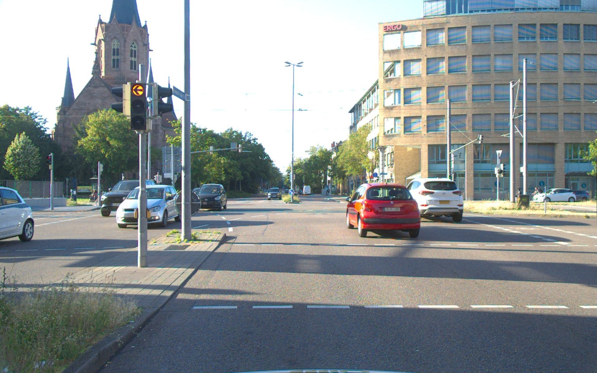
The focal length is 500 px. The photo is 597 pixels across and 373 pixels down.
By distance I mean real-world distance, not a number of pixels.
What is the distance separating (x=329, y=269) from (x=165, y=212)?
10607 millimetres

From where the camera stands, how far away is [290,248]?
11.8 metres

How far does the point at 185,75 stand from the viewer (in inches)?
511

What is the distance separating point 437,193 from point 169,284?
1315cm

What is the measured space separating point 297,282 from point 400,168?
6971 cm

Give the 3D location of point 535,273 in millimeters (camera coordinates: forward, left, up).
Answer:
(8583, -3977, -1476)

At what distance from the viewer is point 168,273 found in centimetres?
858

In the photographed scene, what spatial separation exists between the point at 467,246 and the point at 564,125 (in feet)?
191

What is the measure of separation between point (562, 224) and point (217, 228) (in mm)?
12314

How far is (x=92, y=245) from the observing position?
42.7ft

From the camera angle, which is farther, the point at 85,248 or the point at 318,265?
the point at 85,248

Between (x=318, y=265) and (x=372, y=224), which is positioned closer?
(x=318, y=265)

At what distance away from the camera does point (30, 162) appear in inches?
2131

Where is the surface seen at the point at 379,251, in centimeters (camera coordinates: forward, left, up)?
(1120, -169, -145)

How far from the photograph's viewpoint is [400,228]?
13.1 meters

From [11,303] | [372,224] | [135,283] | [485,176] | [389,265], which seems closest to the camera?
[11,303]

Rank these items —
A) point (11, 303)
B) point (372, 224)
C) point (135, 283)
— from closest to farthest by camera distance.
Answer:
point (11, 303)
point (135, 283)
point (372, 224)

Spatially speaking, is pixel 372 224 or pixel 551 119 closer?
pixel 372 224

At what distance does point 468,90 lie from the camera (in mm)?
63016

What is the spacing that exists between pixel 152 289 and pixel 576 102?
66603 mm

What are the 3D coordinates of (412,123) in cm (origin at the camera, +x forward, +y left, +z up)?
(6492, -1409, 744)

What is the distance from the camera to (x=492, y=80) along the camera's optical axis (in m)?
62.5

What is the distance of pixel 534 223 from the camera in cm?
1845
